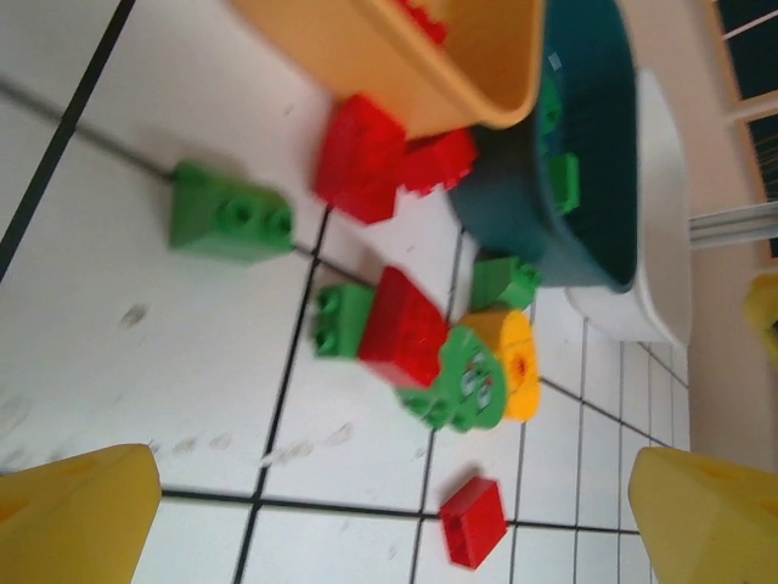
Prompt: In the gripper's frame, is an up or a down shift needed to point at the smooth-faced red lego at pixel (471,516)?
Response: Down

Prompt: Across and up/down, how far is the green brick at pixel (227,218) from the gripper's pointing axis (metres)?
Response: Left: 0.050 metres, up: 0.028 metres

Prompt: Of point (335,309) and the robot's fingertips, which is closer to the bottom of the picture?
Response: The robot's fingertips

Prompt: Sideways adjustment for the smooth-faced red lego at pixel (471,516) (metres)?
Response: Right: 0.042 metres

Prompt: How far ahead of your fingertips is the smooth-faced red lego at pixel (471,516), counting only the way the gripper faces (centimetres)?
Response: Around 10.4 centimetres

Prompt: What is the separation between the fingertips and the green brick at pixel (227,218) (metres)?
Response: Around 0.092 metres

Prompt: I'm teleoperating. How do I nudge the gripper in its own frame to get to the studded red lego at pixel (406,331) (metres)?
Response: Right: 0.006 metres, down: 0.029 metres, forward: 0.102 metres

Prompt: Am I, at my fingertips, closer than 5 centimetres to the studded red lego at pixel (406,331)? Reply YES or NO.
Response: NO

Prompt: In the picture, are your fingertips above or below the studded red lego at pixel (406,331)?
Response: Below

